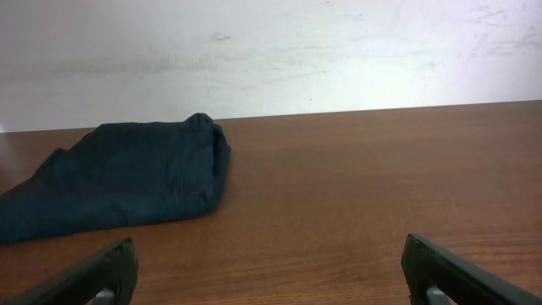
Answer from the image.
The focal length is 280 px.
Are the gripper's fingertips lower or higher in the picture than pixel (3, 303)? higher
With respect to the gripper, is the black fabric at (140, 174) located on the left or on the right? left
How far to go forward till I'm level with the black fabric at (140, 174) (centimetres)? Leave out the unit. 25.0
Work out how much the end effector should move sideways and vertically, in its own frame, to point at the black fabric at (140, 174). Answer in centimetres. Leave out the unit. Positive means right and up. -17.9, -11.9
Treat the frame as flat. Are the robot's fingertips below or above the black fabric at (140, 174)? below
